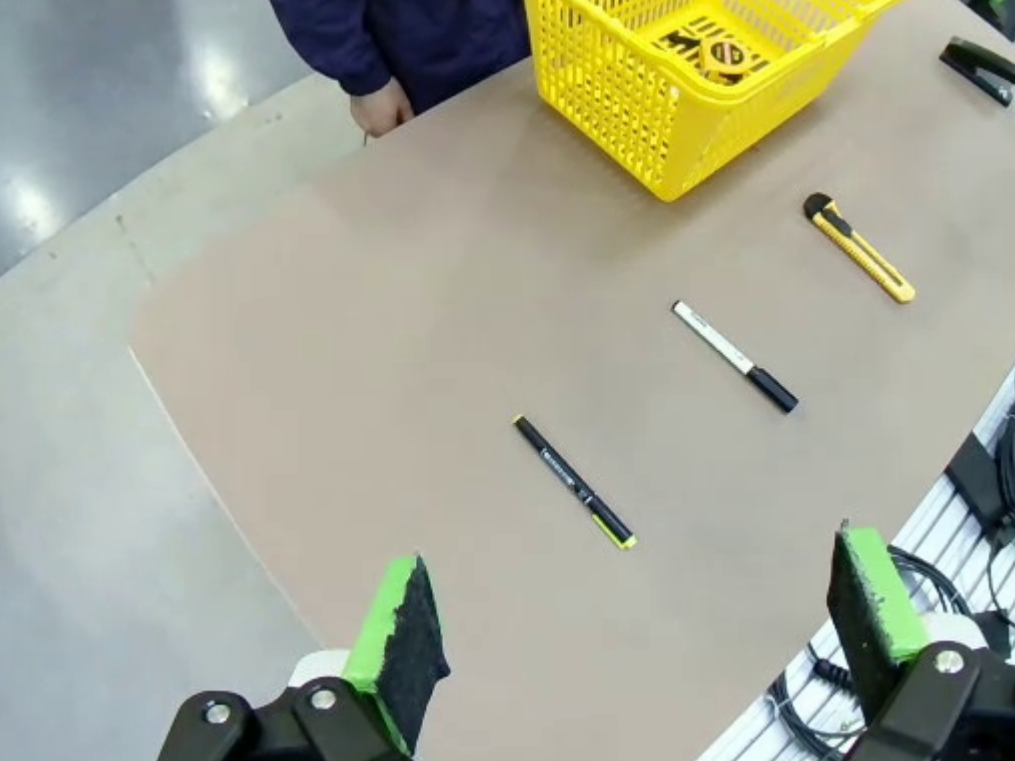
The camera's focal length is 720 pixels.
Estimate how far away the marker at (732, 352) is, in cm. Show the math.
Real size ≈ 13.6 cm
Edge pixels: (677, 303), (793, 408)
Size in the image = √((793 − 677)² + (408 − 303)²) = 156 px
Distance from the camera = focal length × real size / size in the image = 720 × 13.6 / 156 = 62.8 cm
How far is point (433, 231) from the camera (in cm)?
63.8
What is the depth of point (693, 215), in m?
0.682
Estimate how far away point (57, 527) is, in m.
1.225
